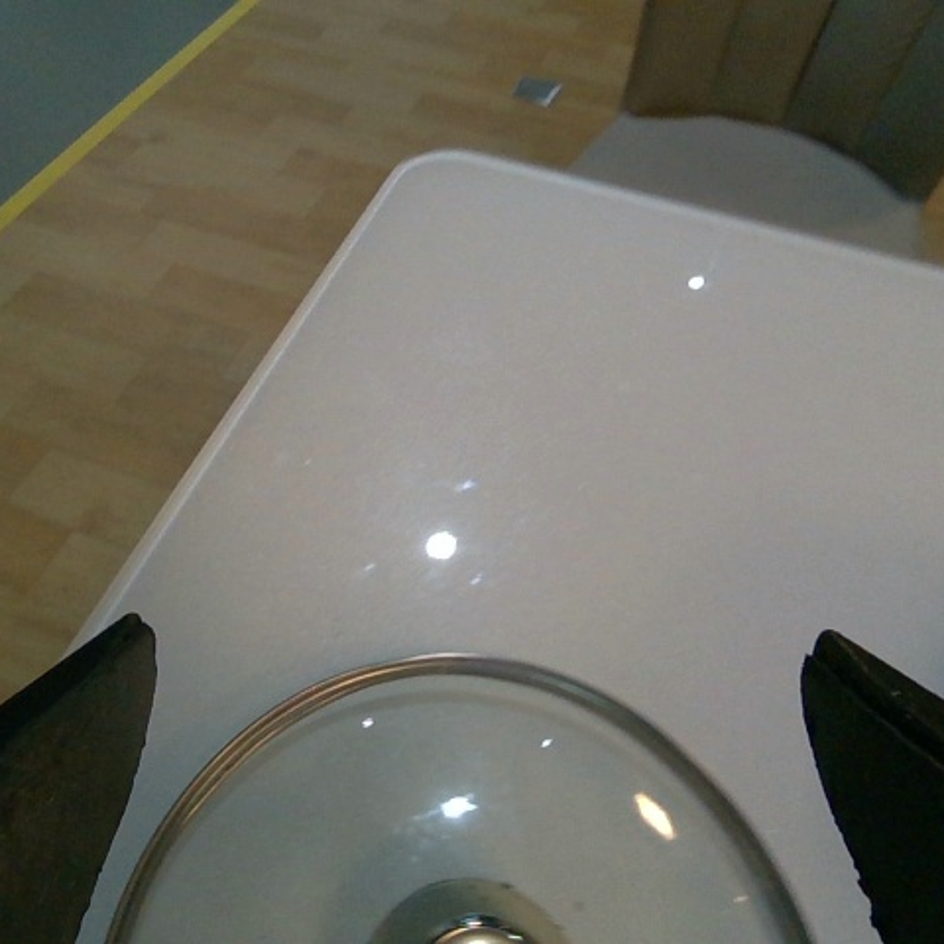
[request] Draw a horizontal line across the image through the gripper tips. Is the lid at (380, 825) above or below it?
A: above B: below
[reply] B: below
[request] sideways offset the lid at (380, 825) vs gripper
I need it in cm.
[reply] 1.8cm left.
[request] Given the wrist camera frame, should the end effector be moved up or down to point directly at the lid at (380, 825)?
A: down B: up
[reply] A: down
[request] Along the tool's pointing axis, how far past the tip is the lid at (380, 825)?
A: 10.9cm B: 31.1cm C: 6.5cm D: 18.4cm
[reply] A: 10.9cm
